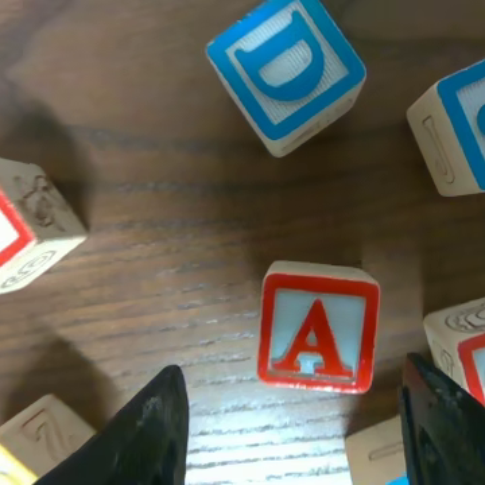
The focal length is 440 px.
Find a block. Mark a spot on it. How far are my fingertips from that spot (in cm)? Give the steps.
Where the fingertips would meet: pixel (282, 400), depth: about 9.5 cm
Block: pixel (286, 62), depth: about 10.8 cm
Forward = object depth - fingertip depth = 10.8 - 9.5 = 1.3 cm
Right of the fingertips: about 0.1 cm
Down from the fingertips: about -7.9 cm
Total distance = sqrt(forward^2 + right^2 + down^2) = sqrt(1.3^2 + 0.1^2 + (-7.9)^2) = 8.0 cm
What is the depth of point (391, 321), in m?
0.141
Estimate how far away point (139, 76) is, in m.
0.141
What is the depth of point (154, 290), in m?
0.143
